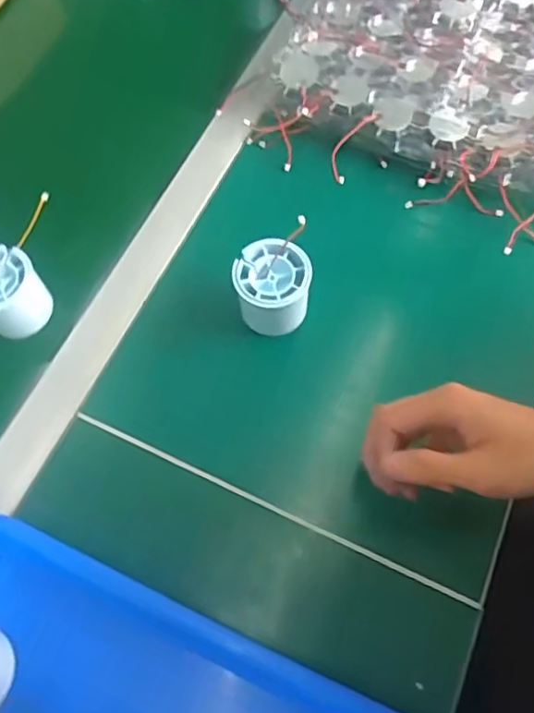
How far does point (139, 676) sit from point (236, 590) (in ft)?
0.247

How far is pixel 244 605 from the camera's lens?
40.0 cm

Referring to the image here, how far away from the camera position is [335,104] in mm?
505

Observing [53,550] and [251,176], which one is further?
[251,176]

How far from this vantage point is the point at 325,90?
0.502 m

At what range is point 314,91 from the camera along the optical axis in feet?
1.664

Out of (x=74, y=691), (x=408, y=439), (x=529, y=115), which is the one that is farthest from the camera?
(x=529, y=115)

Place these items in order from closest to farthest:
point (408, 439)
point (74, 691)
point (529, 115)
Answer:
point (408, 439) < point (74, 691) < point (529, 115)

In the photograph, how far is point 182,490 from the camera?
42.5 cm

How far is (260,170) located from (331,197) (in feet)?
0.228

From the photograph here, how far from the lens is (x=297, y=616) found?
398 millimetres

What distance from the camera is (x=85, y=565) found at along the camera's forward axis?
38.4 cm

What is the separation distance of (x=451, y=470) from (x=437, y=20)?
394 millimetres

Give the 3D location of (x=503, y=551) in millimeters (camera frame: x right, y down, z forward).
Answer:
(146, 121, 393)

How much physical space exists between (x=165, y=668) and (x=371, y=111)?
43.2 cm

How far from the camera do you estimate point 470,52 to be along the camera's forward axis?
1.681 ft

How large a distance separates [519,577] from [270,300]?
0.771 feet

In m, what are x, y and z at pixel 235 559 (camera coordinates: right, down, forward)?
(-0.021, 0.131, 0.408)

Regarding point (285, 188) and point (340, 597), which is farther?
point (285, 188)

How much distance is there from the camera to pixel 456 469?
1.103ft

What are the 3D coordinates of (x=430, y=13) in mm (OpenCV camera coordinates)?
(144, -303, 528)

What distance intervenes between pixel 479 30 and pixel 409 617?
1.539ft
